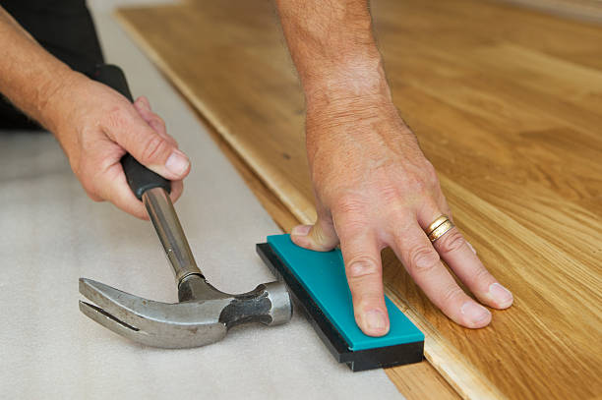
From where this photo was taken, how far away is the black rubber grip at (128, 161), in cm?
The depth is 87.9 centimeters.
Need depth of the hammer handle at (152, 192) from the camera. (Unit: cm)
Its depth is about 86.5 centimeters.
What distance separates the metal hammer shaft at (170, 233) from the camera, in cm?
It's about 83.8 centimeters away.
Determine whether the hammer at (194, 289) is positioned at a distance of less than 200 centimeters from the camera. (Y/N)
Y.
